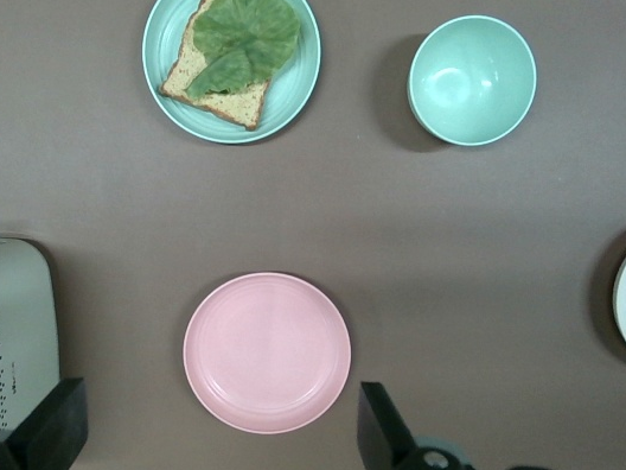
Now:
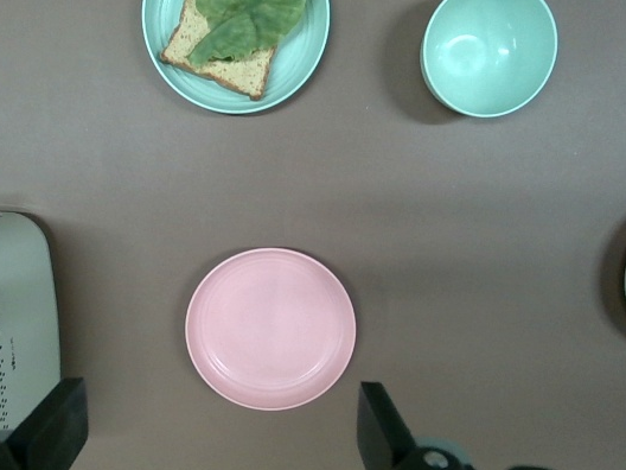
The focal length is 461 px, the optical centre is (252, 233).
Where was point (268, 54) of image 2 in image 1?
[262, 86]
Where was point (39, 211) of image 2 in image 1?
[42, 238]
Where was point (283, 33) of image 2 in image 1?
[277, 67]
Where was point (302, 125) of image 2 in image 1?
[296, 153]
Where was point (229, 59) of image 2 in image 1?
[225, 92]
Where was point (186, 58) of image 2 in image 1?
[184, 91]
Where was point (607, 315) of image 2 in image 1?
[598, 336]
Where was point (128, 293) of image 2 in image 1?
[127, 318]
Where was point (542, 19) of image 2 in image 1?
[521, 54]
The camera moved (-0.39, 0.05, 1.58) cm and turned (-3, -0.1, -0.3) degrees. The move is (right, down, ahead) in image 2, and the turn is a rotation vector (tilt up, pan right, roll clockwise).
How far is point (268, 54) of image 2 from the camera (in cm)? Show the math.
In image 1: (262, 86)
Lens distortion: small
With the camera's turn undone = (262, 86) rotated by (3, 0.1, 0.3) degrees = (264, 59)
Disparity in y = 59 − 54 = 5 px, too small to triangulate
Depth by eye ≈ 48.9 cm
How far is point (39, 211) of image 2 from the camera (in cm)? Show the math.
In image 1: (42, 238)
Lens distortion: small
With the camera's turn undone = (42, 238) rotated by (3, 0.1, 0.3) degrees = (43, 213)
Disparity in x = 43 − 39 = 4 px, too small to triangulate
Depth by eye ≈ 54.0 cm
